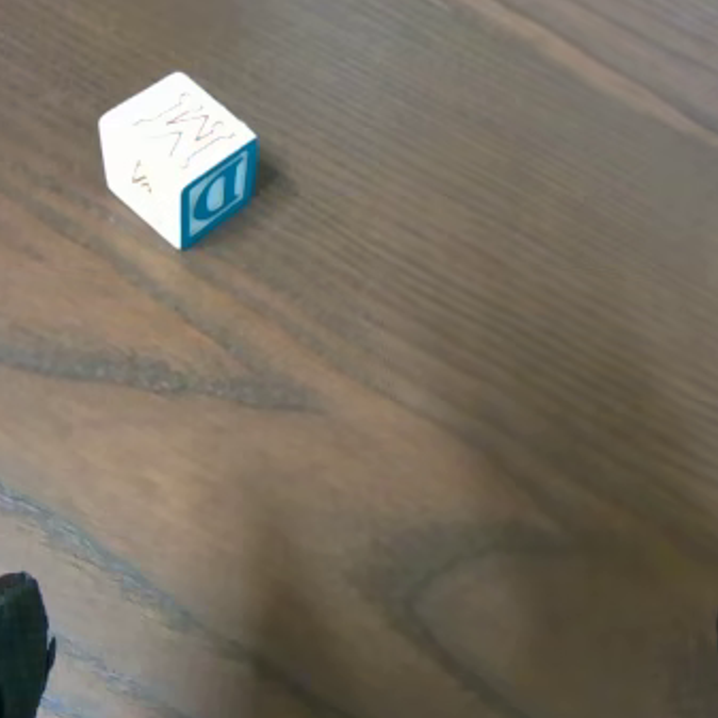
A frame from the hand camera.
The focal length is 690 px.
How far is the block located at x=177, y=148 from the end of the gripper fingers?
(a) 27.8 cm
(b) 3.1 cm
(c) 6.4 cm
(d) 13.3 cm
(d) 13.3 cm
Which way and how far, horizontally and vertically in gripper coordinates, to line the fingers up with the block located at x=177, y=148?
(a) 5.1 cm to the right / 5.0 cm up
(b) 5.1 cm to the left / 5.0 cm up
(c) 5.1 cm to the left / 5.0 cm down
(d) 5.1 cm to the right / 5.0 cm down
(b) 5.1 cm to the left / 5.0 cm up
